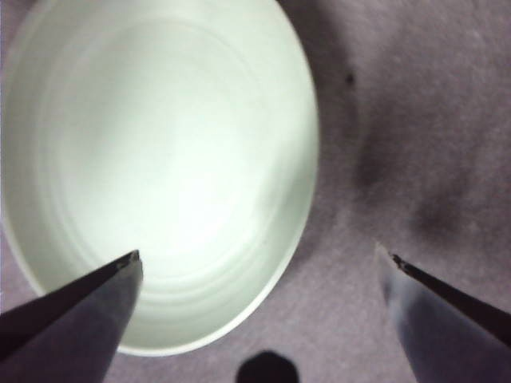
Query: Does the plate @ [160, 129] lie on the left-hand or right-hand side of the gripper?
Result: In the photo, the plate is found to the left of the gripper.
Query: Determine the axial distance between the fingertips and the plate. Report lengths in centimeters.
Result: Along where the gripper points, the separation between its tips and the plate is 7.6 cm.
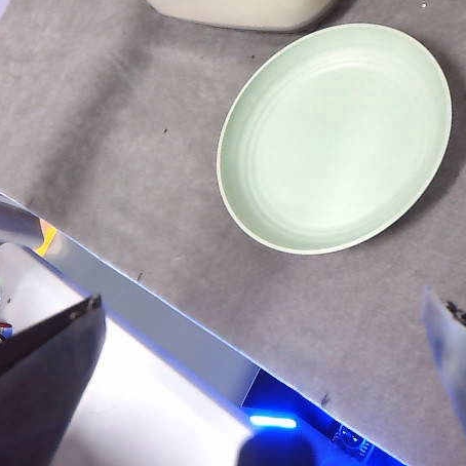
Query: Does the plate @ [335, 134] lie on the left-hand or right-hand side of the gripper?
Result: In the photo, the plate is found to the right of the gripper.
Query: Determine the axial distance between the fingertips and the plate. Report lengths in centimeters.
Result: Along where the gripper points, the separation between its tips and the plate is 26.9 cm.
